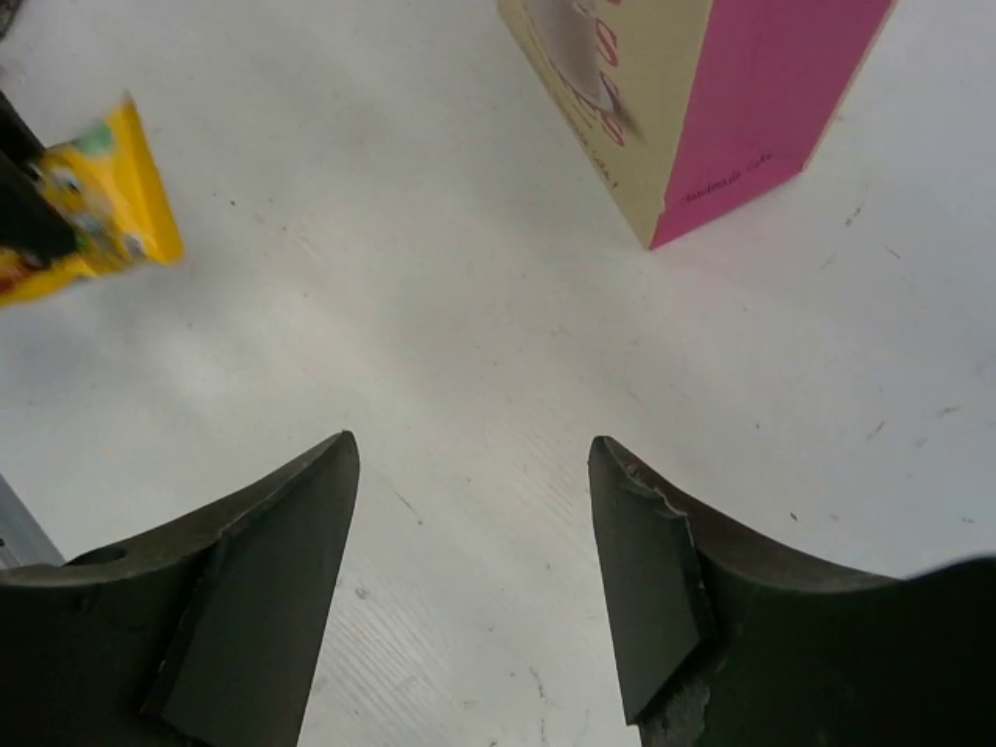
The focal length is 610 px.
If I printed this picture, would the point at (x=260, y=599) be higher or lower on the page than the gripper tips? lower
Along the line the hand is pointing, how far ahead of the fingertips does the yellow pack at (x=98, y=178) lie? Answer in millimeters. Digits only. 126
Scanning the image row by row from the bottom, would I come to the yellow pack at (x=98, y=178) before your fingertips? no
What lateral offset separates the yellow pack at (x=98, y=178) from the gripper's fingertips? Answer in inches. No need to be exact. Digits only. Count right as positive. -6
